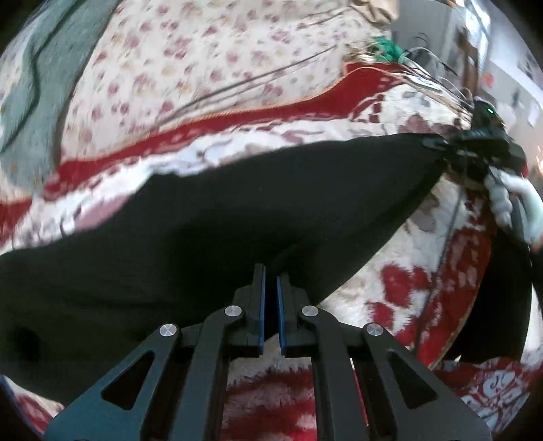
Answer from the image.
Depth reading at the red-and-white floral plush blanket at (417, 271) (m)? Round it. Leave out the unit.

0.15

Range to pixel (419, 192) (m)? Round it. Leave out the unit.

0.20

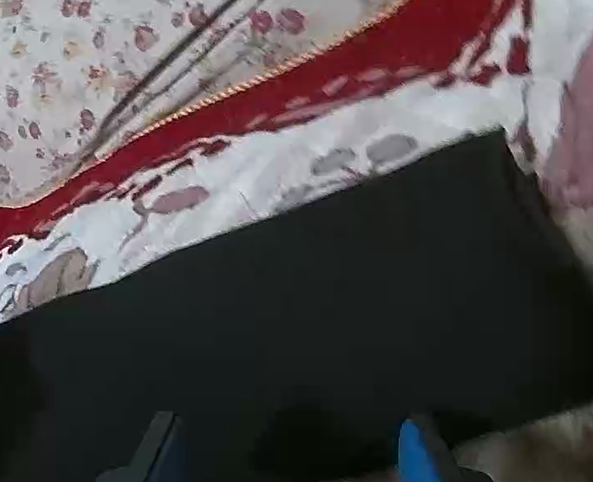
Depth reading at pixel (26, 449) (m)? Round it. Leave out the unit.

0.20

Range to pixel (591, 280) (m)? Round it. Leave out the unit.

0.15

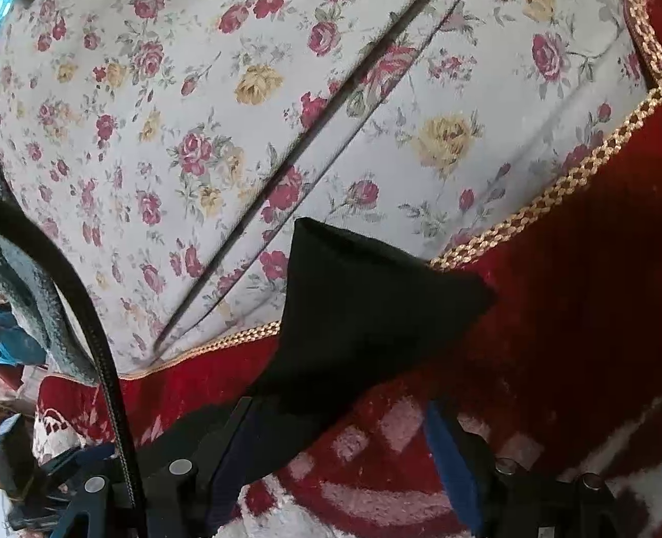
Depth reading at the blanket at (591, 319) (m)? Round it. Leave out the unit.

0.10

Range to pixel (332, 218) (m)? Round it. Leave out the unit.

0.16

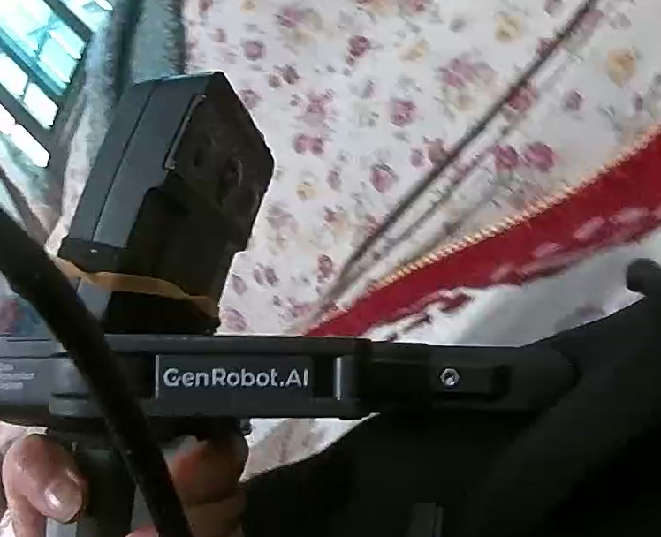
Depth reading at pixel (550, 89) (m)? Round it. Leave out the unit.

0.38

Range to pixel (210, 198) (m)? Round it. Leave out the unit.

0.18

